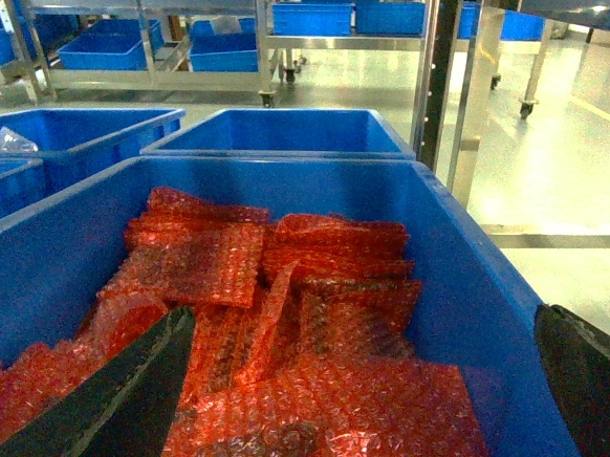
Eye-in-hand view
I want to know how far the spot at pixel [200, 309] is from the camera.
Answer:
35.0 cm
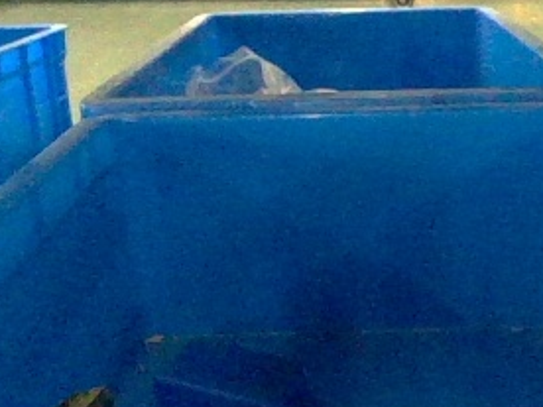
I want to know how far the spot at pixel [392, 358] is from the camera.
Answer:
50.0 cm
